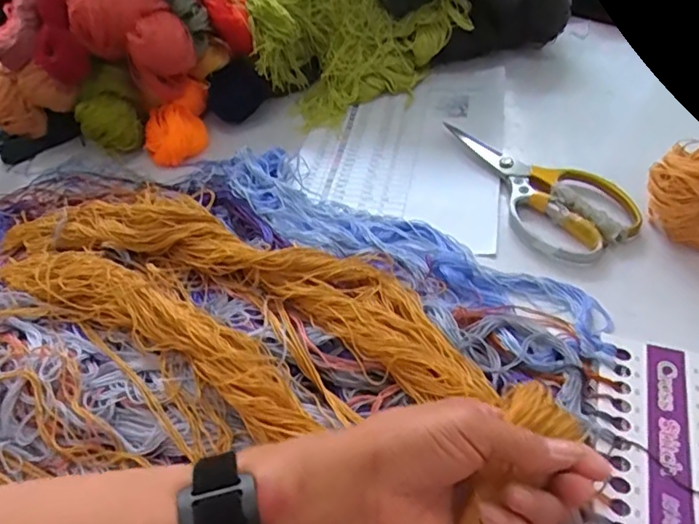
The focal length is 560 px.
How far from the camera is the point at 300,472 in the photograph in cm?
27.1

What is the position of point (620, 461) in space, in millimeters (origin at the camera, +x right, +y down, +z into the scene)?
(166, 122, 344)

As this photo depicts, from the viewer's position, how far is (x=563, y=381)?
1.248 feet

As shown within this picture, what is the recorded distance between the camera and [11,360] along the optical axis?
41.2cm

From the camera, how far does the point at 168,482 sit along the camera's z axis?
26.9 centimetres

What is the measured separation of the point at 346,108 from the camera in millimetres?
643

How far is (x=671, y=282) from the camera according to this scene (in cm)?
43.5

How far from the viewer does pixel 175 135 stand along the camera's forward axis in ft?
1.983

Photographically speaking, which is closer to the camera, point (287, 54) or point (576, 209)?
point (576, 209)

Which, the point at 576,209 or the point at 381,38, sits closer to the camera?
the point at 576,209

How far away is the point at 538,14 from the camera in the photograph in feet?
2.156

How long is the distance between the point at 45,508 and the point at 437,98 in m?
0.542

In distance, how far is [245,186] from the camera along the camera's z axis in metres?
0.525

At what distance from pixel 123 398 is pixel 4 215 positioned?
307mm

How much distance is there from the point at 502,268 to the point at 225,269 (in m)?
0.226

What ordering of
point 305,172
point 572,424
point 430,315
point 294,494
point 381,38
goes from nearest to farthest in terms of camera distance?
point 294,494, point 572,424, point 430,315, point 305,172, point 381,38

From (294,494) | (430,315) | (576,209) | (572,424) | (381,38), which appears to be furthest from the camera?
(381,38)

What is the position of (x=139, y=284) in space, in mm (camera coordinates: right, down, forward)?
(-161, 18, 432)

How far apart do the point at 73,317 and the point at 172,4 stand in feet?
1.138

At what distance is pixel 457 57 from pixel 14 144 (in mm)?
536

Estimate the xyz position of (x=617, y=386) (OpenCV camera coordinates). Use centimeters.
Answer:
(17.9, 8.3, 37.5)

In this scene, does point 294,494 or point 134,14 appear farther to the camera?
point 134,14

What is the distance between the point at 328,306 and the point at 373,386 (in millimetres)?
68
